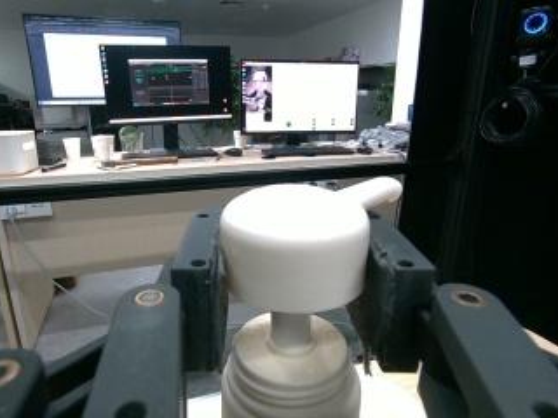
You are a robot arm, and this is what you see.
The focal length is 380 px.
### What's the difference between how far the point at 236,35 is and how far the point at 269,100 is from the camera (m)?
3.74 m

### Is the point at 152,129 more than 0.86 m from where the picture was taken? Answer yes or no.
yes

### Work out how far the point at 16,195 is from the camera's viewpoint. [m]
0.90 m

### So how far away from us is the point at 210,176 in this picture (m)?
1.07 m

